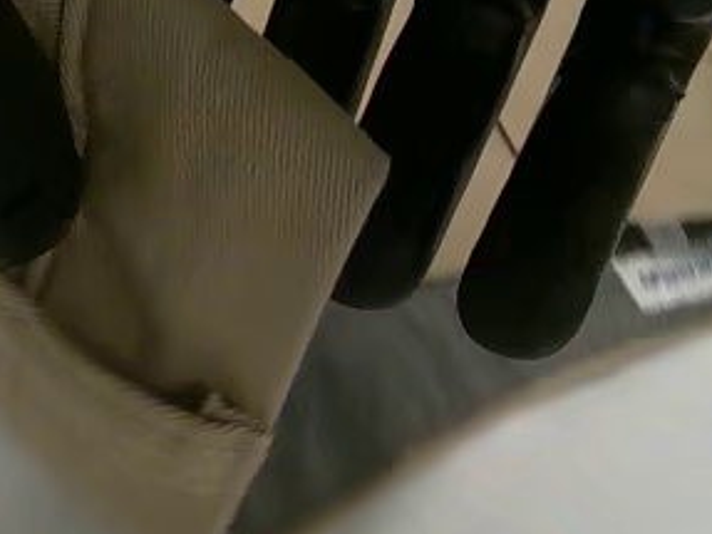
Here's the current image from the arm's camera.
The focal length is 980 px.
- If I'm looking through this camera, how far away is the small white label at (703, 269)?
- 12.2 inches
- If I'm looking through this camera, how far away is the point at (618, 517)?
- 9.1 inches
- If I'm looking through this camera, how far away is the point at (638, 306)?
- 11.2 inches
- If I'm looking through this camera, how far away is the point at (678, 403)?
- 10.5 inches
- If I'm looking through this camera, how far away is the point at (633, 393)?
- 10.3 inches
